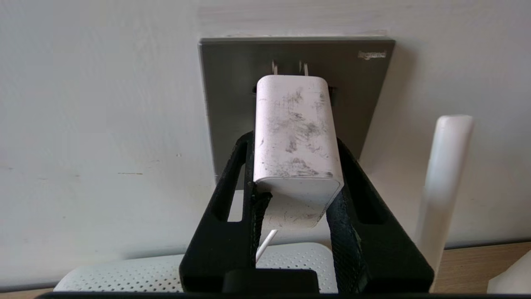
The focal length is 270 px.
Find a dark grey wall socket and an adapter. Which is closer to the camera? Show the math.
Dark grey wall socket: pixel (232, 83), depth ≈ 12.6 cm
Adapter: pixel (295, 133), depth ≈ 9.9 cm
Comparison: 9.9 < 12.6
Closer to the camera: adapter
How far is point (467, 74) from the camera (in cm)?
14.7
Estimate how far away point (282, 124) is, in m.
0.101
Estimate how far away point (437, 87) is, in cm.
15.0
